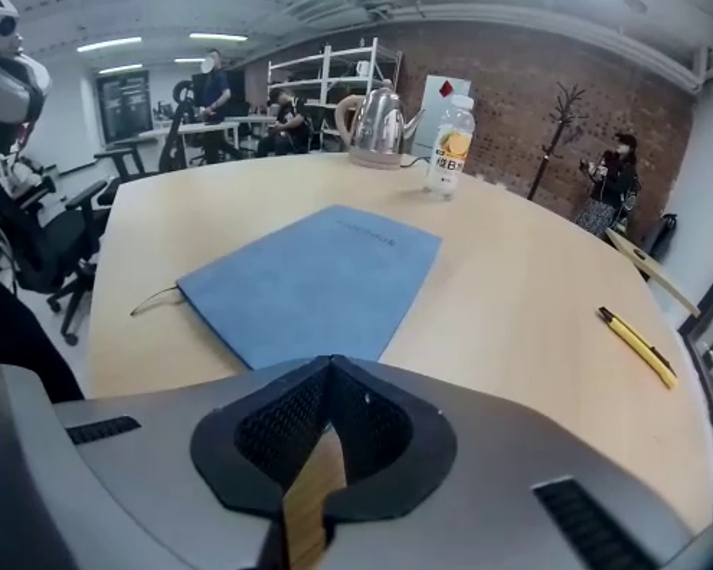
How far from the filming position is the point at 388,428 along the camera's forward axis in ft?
0.25

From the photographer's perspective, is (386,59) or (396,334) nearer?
(396,334)

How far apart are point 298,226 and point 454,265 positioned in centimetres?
17.2

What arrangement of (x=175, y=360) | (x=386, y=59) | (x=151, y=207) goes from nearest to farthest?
(x=175, y=360) < (x=151, y=207) < (x=386, y=59)

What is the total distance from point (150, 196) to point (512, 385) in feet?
1.68

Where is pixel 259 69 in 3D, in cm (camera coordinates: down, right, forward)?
(-474.7, -203.2, 312.3)

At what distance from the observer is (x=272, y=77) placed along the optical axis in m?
3.15

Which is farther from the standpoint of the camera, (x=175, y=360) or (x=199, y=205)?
(x=199, y=205)

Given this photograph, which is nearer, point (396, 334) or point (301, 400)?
point (301, 400)

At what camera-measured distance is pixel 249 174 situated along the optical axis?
36.4cm

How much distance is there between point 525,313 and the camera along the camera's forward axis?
19.3cm

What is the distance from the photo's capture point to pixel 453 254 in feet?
0.82

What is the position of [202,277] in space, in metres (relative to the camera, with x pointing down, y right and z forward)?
(-0.003, -0.116, 0.141)

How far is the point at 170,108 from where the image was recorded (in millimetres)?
2645

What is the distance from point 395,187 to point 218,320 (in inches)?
15.67

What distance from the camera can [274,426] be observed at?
70 mm

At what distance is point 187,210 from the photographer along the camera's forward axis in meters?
0.23

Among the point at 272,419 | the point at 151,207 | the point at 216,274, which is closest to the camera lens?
the point at 272,419

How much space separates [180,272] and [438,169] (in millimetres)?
423

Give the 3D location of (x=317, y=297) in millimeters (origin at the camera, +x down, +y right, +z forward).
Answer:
(9, -26, 146)

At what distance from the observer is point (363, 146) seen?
19.86 inches

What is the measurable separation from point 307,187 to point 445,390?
1.156 ft

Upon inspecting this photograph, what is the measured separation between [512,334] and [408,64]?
3.90 m
